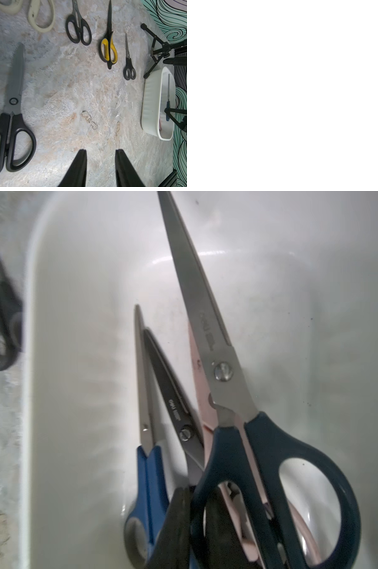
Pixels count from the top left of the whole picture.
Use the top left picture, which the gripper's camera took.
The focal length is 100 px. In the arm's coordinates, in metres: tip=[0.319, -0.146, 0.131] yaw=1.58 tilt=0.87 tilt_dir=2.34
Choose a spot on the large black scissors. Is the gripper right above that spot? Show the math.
Large black scissors: pixel (13, 100)
Going straight down, the gripper lands at: (55, 130)
Offset right in the picture ≈ -0.062 m
Offset up in the picture ≈ 0.049 m
Picture right, in the arm's axes = (cos(yaw), sin(yaw)) = (cos(1.58), sin(1.58)) = (-0.009, 1.000)
Picture up, in the arm's axes = (-sin(yaw), cos(yaw)) = (-1.000, -0.009)
Move = offset right · picture right + offset up · picture up = -0.062 · (-0.009, 1.000) + 0.049 · (-1.000, -0.009) = (-0.048, -0.062) m
New position = tip + move = (0.319, -0.146) + (-0.048, -0.062) = (0.271, -0.208) m
Distance to move = √((-0.048)² + (-0.062)²) = 0.078 m
Lined up (within 0.02 m)? 0.078 ≥ 0.02, so no
